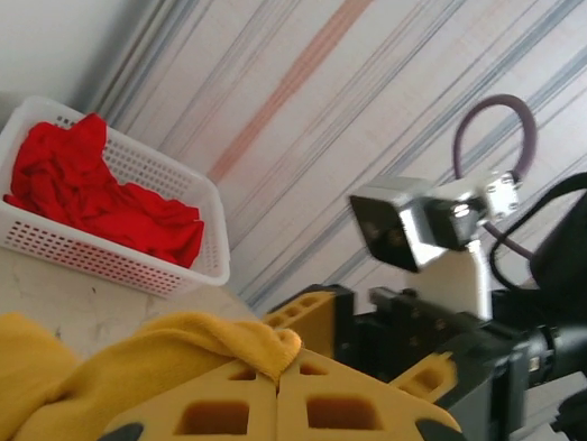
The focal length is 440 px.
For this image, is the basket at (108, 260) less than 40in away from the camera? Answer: Yes
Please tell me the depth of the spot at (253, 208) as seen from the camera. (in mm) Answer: Roughly 828mm from the viewpoint.
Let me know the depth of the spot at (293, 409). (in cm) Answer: 6.8cm.
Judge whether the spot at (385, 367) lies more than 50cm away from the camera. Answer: No
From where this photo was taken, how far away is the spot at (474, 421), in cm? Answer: 15.8cm.
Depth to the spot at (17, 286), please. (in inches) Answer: It's roughly 21.0in from the lens.
